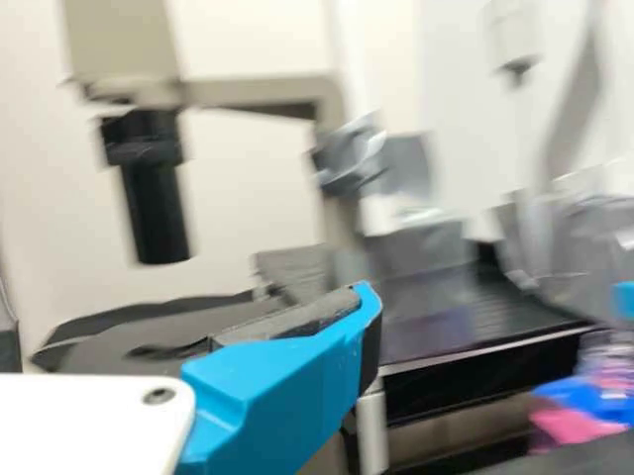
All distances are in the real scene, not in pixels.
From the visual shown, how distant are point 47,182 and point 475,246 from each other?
95.9cm

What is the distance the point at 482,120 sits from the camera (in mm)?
593

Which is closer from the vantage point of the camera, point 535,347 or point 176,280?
point 535,347

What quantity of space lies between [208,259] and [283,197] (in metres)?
0.250

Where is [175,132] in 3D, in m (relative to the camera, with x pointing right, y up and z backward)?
(-0.096, 0.072, -0.297)

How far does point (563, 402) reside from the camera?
0.312 m

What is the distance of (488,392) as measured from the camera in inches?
18.37

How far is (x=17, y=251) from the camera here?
1.041m

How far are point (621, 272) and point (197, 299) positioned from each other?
0.942m

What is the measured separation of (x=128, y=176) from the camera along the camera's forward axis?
0.919 ft

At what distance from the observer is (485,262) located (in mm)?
653

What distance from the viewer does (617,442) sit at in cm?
24.8

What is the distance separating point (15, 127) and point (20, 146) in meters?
0.044

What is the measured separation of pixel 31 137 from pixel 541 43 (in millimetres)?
1040

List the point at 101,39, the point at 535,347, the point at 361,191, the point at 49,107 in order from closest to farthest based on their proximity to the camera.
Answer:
the point at 101,39 < the point at 361,191 < the point at 535,347 < the point at 49,107

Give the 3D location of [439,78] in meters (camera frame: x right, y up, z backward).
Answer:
(0.183, 0.239, -0.653)

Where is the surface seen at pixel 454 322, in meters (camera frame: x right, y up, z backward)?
(0.114, -0.071, -0.362)

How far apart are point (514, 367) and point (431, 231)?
201 millimetres

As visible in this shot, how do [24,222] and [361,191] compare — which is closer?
[361,191]

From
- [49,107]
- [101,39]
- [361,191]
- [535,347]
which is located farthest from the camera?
[49,107]

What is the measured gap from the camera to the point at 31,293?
3.496 ft

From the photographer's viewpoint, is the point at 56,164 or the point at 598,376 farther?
the point at 56,164

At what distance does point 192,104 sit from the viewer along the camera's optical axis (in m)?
0.300
